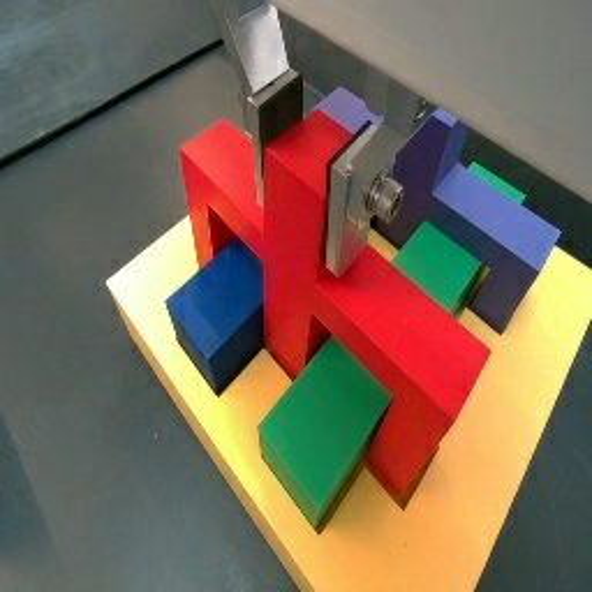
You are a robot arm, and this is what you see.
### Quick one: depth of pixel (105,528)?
21.2 cm.

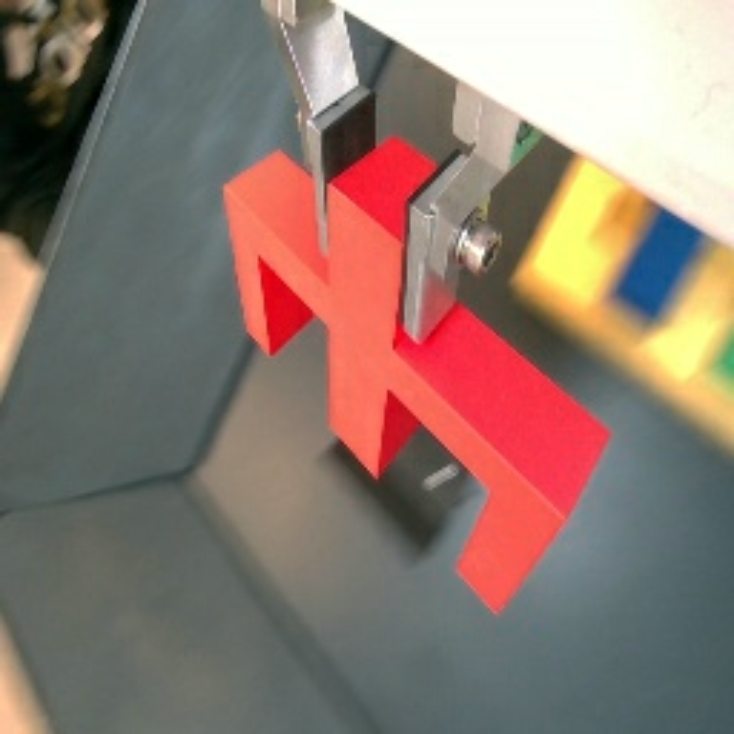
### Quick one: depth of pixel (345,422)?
19.3 cm.

